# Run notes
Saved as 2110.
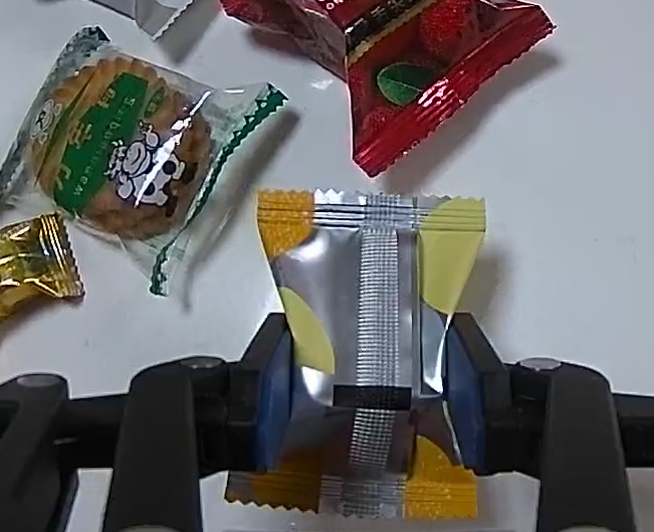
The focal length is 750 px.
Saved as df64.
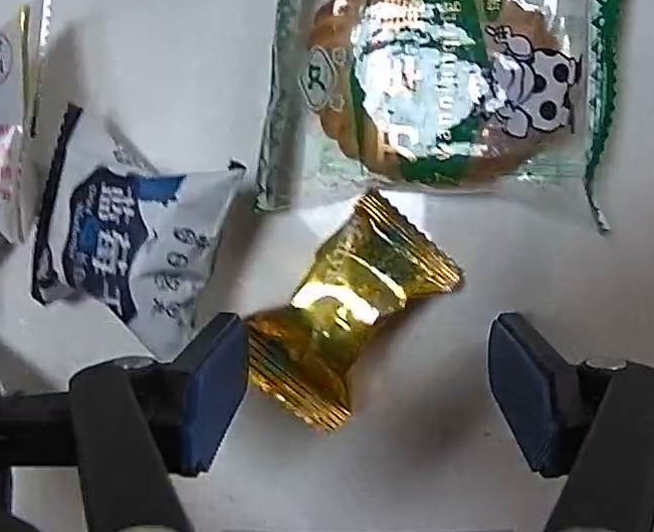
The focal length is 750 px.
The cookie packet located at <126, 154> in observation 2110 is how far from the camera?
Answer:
around 20.5cm
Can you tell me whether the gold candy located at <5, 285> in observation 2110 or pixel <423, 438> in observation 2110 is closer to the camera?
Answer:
pixel <423, 438> in observation 2110
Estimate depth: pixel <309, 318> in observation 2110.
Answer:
around 13.6cm
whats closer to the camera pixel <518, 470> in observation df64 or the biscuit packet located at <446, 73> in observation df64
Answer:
the biscuit packet located at <446, 73> in observation df64
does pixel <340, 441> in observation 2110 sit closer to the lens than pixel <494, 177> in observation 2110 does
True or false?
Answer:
true
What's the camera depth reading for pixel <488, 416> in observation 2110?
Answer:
around 9.9cm
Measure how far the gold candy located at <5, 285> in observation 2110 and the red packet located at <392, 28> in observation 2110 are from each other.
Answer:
around 13.5cm
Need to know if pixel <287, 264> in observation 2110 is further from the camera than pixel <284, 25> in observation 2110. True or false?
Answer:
false
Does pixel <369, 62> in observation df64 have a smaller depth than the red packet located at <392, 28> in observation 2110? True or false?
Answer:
true
